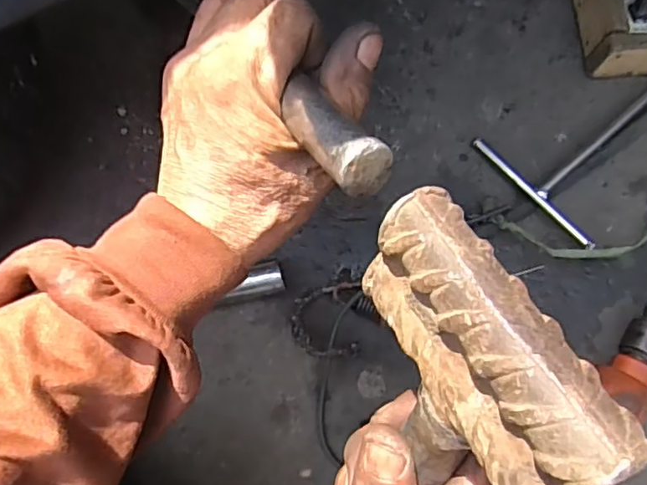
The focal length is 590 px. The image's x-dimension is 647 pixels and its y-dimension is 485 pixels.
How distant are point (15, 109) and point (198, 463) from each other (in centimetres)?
33.2

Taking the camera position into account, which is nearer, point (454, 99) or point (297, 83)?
point (297, 83)

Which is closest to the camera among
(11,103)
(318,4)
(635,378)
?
(11,103)

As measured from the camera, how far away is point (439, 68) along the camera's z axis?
0.623 m

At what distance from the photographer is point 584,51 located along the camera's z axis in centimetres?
62.0

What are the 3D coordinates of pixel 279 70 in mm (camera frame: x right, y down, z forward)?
(-16, -63, 229)

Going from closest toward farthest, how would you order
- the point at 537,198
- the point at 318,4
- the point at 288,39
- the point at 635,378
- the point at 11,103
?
the point at 288,39 → the point at 11,103 → the point at 635,378 → the point at 537,198 → the point at 318,4

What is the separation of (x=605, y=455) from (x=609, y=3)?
0.578 metres

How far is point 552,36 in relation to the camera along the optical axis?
633 mm

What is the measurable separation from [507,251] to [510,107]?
0.504 feet

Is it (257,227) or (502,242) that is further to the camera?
(502,242)

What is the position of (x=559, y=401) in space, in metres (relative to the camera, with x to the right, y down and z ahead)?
(0.058, 0.039, 0.137)

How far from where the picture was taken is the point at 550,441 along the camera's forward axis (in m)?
0.137

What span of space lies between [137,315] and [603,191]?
1.766 feet

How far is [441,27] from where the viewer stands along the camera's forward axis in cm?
63.3

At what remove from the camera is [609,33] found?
22.64 inches

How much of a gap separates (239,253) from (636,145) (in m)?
0.522

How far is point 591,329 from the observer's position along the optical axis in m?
0.567

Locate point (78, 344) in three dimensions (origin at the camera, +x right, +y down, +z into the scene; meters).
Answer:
(-0.089, 0.038, 0.219)

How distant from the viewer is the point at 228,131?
22.7 centimetres

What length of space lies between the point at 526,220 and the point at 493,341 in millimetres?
480

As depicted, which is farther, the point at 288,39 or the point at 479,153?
the point at 479,153

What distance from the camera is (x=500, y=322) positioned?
5.94 inches
